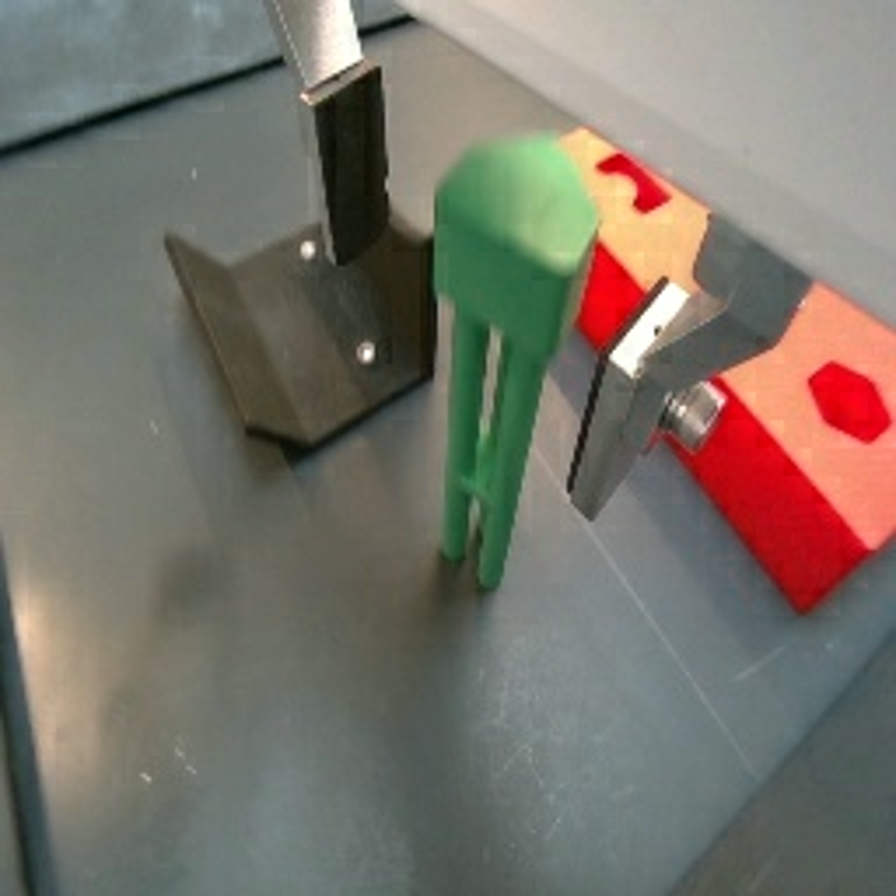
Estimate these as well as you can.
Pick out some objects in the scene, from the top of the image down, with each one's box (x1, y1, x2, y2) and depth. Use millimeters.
- red shape sorter block: [564, 130, 896, 612], 229 mm
- green plastic peg: [434, 136, 598, 588], 134 mm
- black metal bracket: [164, 214, 438, 452], 307 mm

